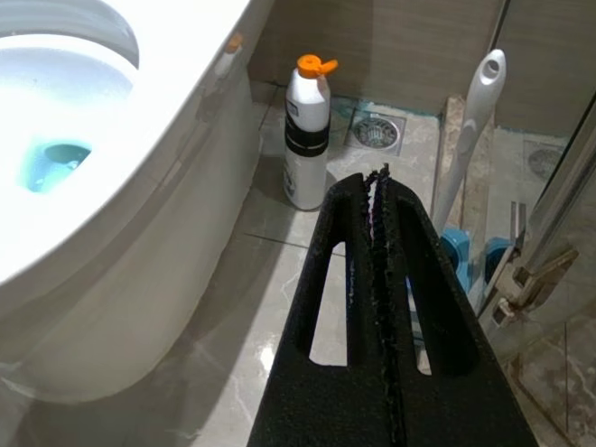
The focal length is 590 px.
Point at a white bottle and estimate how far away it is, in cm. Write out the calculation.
Pixel: (306, 97)
Opposite edges: (284, 130), (328, 134)
Apparent size = √((328 - 284)² + (134 - 130)²) = 44 px
Actual size ≈ 6.3 cm
Depth = focal length · actual size / apparent size = 590 · 6.3 / 44 = 84.5 cm
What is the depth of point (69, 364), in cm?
67.7
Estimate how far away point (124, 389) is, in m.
0.76
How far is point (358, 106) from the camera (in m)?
1.12
